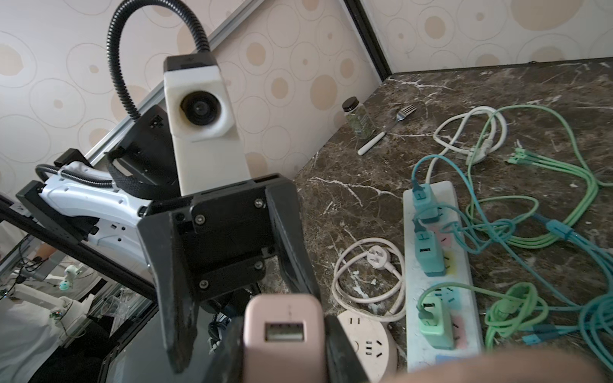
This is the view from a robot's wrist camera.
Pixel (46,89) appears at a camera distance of 53.0 cm.
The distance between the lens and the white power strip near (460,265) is 36.2 cm.
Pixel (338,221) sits 58.5 cm from the camera.
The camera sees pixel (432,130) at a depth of 59.4 cm.
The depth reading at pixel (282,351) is 7.7 cm.
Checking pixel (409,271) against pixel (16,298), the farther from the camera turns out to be pixel (16,298).
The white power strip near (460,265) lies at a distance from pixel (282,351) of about 35.7 cm.
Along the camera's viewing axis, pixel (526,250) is 36.1 cm out.
